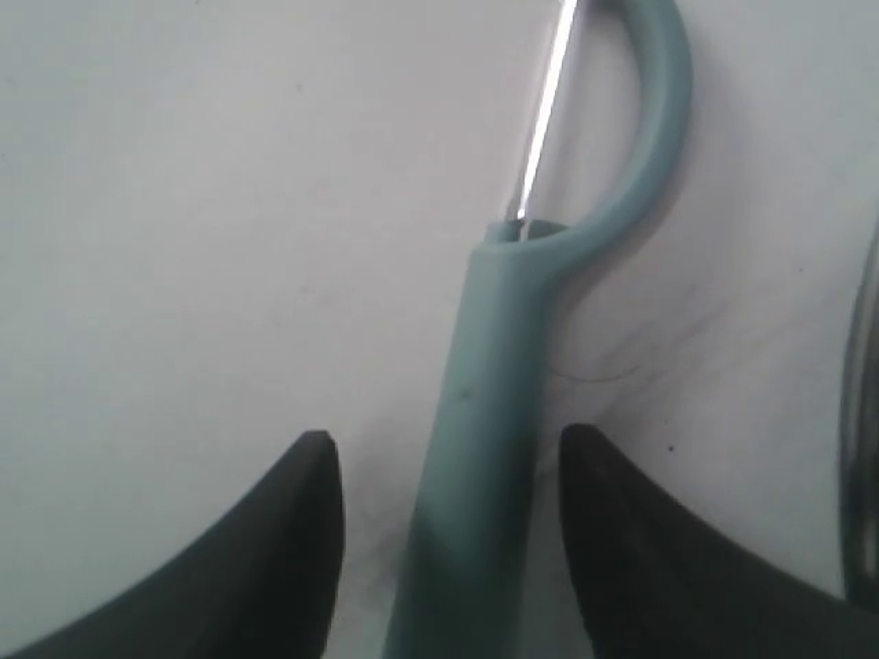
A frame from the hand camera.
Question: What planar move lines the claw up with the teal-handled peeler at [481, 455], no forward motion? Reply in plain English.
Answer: Shift it 0.006 m right and 0.008 m up.

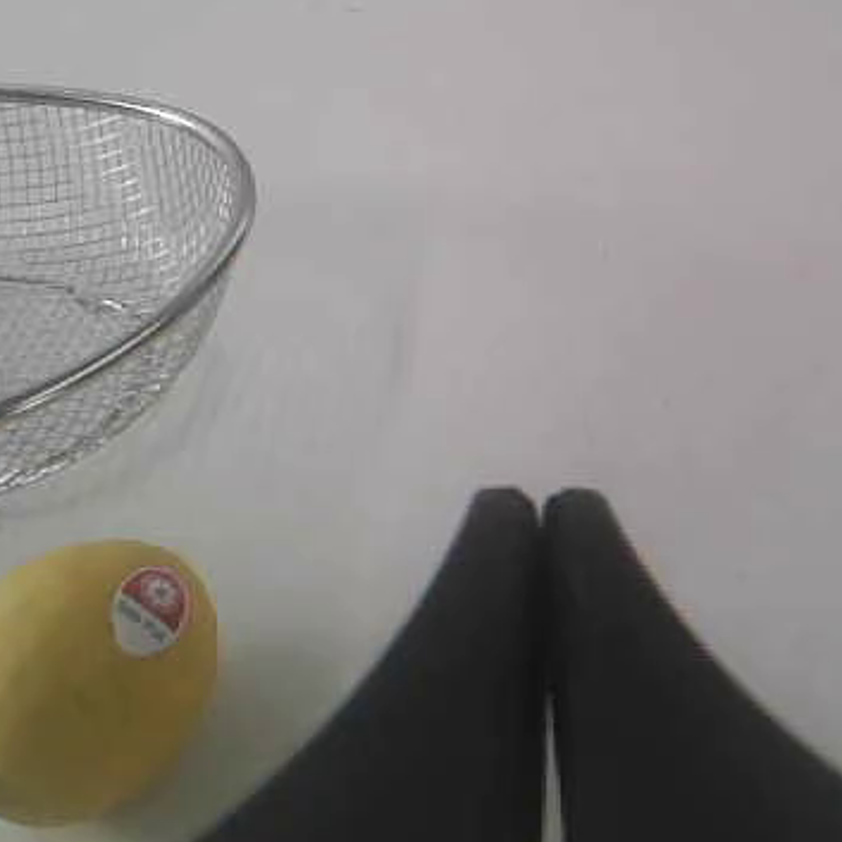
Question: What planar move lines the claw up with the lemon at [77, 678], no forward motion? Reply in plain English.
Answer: Shift it 0.093 m left and 0.093 m down.

